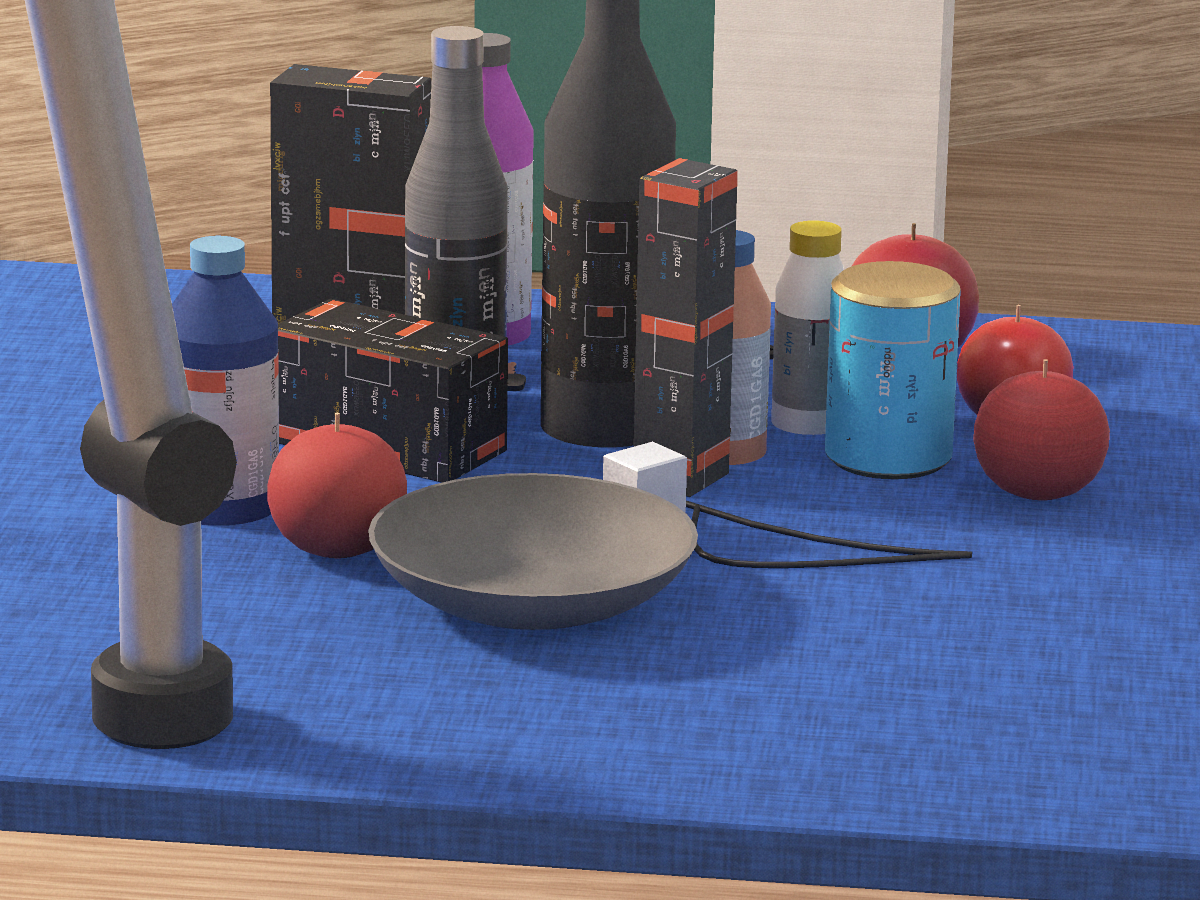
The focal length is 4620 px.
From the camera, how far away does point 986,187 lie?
553.3cm

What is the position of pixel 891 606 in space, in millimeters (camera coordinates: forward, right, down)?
(2476, 156, 84)

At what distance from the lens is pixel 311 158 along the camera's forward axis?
9.060 feet

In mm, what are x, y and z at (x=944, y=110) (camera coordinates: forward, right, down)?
(4772, 356, -351)

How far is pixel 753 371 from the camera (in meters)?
2.654

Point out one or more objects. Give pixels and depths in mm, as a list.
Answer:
- bottle (804, 328): 2695 mm

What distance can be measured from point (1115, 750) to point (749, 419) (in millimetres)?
429

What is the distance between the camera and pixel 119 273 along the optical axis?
7.214 feet

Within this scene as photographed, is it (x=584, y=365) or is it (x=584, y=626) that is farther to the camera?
(x=584, y=365)

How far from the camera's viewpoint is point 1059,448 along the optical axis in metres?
2.586

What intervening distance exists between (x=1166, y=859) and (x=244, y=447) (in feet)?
2.031

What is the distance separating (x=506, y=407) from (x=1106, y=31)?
10.422 ft

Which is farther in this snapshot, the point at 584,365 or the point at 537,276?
the point at 537,276

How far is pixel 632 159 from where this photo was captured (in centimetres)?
263.2

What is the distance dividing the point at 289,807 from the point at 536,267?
2983 millimetres

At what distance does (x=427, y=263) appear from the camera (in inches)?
105.93

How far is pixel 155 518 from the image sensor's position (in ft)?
7.403

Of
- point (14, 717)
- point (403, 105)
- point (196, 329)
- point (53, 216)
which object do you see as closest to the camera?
point (14, 717)
